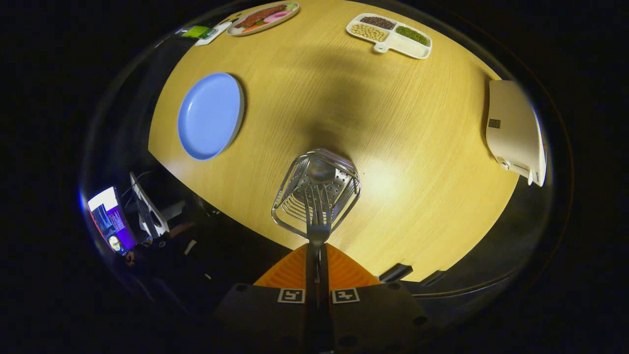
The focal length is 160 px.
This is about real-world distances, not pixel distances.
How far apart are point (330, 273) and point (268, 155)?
0.783 ft

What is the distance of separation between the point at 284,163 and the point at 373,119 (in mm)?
167

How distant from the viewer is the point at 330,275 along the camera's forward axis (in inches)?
3.47

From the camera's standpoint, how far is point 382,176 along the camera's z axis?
24.1 centimetres

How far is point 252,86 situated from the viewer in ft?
0.751

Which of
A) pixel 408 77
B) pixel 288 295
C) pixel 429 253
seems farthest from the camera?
pixel 429 253

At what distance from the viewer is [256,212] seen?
31.9 centimetres

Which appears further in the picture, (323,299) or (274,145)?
(274,145)

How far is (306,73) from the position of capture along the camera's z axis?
207 mm

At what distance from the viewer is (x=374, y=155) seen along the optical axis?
234 mm

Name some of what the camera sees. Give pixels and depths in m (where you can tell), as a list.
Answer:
- spoon (320, 169)
- fork (317, 219)
- wire cutlery holder (295, 189)
- lit monitor (110, 223)
- divided white tray (412, 48)
- blue plate (209, 115): 0.257 m

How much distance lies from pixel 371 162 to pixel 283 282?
21.8cm

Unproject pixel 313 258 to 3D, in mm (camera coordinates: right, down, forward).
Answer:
(-4, 66, 112)

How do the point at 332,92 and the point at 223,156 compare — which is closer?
the point at 332,92

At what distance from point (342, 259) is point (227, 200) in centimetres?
31.8

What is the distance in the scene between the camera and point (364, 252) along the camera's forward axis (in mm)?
297

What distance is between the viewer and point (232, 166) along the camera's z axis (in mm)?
295

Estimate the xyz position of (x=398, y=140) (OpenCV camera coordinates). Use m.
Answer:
(0.123, -0.076, 0.217)
